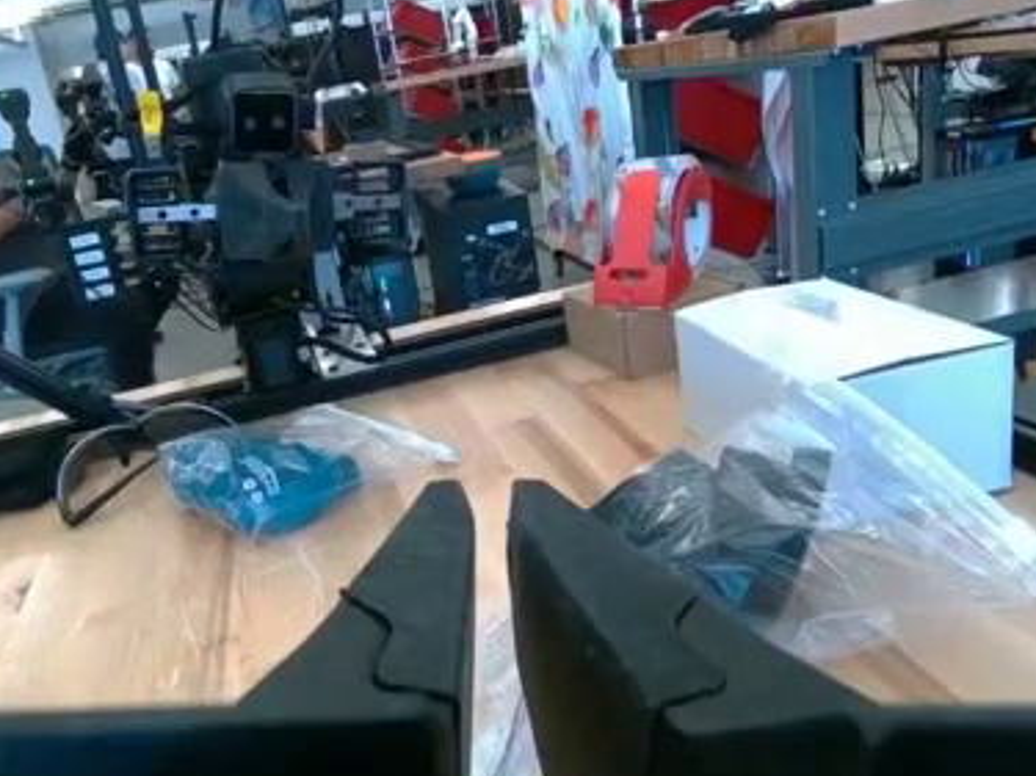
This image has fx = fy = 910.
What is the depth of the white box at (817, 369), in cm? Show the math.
True span ≈ 17.5 cm
Edge pixels: (677, 344), (1012, 404)
Span in the image = √((1012 - 677)² + (404 - 344)²) = 340 px
Distance = focal length × true span / span in the image = 910 × 17.5 / 340 = 46.8 cm
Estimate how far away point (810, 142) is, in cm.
131.4
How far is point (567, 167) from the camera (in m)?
3.430
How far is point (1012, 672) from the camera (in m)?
0.331
